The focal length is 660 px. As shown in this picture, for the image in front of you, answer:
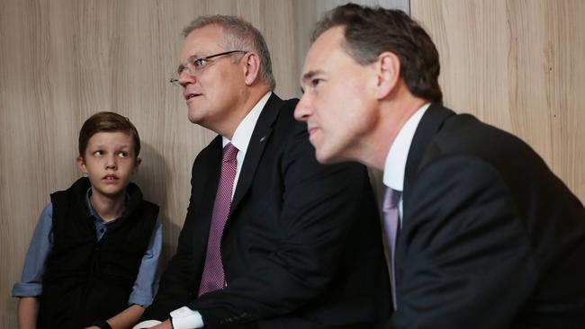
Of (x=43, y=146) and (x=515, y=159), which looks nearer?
(x=515, y=159)

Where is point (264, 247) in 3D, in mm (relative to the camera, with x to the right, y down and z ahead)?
(-67, 198, 1562)

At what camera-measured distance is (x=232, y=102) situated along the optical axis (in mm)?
1805

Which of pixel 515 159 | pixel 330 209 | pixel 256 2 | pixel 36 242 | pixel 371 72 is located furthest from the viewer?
pixel 256 2

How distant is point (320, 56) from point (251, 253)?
569 mm

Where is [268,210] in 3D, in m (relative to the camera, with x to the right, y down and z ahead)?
(-0.06, 0.11, 1.56)

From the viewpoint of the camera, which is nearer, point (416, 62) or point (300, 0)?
point (416, 62)

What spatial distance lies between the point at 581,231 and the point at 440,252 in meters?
0.25

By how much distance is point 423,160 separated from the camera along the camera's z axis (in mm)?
956

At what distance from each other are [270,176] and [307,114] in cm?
38

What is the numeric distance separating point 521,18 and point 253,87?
0.73m

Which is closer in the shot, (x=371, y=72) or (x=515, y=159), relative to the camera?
(x=515, y=159)

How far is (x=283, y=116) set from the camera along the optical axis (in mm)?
1706

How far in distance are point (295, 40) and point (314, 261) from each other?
1.30 m

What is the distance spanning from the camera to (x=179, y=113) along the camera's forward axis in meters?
2.44

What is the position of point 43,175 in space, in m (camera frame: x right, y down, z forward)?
(-0.89, 0.04, 2.34)

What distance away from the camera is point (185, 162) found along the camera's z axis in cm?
246

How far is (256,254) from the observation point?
62.2 inches

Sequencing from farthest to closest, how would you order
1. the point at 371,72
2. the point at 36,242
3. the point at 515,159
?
the point at 36,242
the point at 371,72
the point at 515,159

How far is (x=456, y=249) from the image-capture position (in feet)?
2.85

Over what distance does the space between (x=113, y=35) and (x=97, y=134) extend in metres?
0.46

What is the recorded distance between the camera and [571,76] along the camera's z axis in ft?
5.50

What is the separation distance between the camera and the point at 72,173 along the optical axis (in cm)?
237
